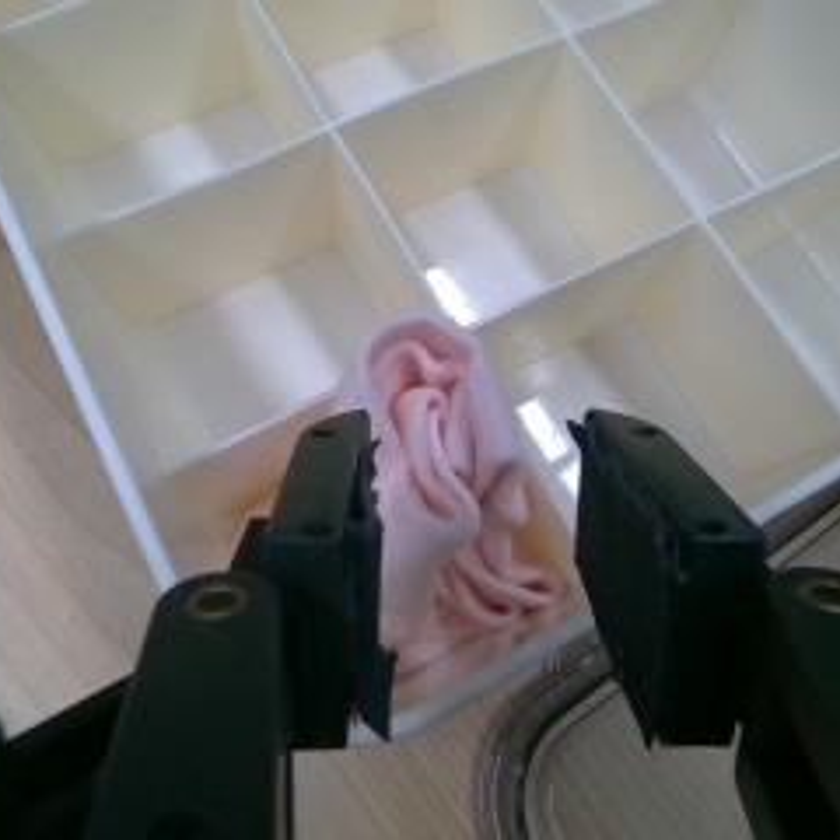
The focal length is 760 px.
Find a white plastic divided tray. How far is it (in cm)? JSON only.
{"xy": [764, 215], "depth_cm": 19.1}
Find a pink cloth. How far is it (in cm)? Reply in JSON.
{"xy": [460, 586], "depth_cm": 14.1}
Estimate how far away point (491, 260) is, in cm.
21.6
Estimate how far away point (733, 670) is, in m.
0.072
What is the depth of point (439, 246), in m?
0.217
